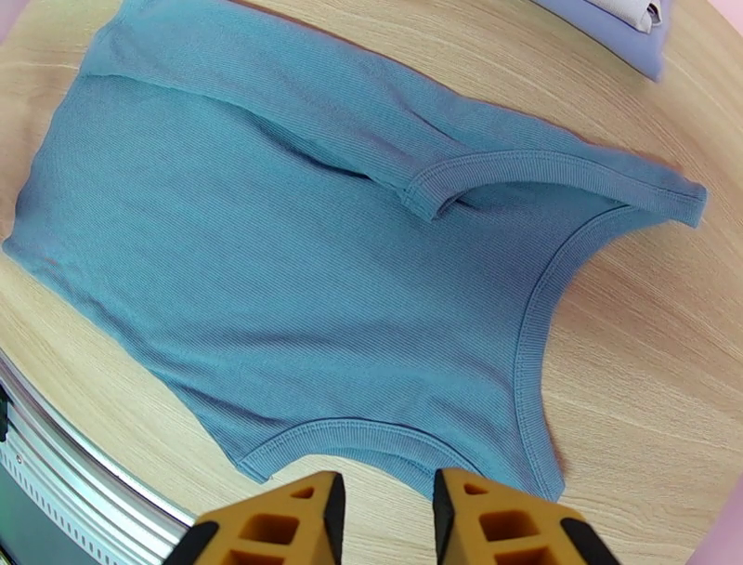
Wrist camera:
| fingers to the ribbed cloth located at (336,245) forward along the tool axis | 151 mm |
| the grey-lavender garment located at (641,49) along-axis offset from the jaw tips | 192 mm |
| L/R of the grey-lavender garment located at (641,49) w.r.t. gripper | Right |
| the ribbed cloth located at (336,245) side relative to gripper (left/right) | Left |
